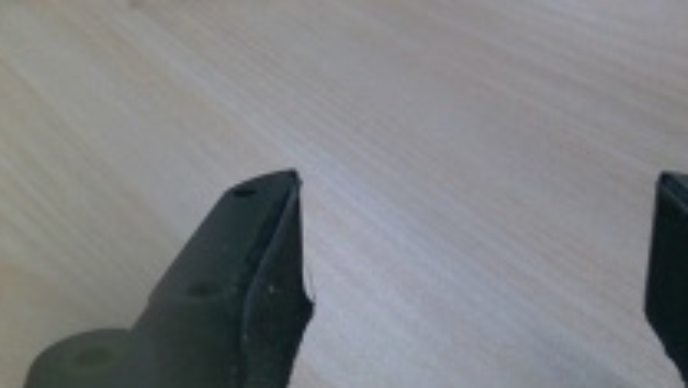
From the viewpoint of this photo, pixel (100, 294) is 170 millimeters away.
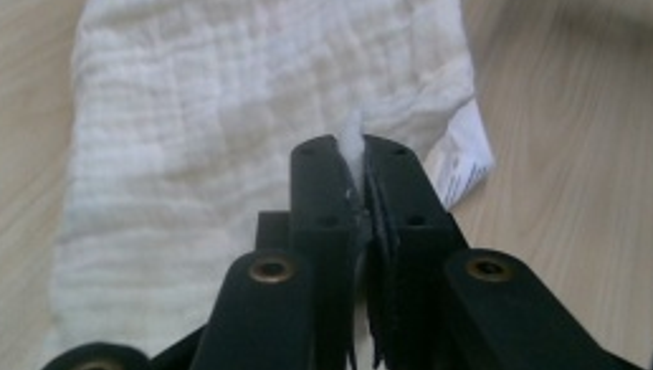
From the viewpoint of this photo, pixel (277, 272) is 73 millimeters away.
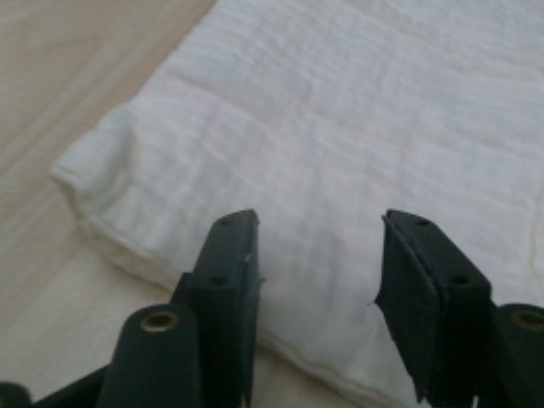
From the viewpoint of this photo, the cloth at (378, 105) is 157 millimeters away.
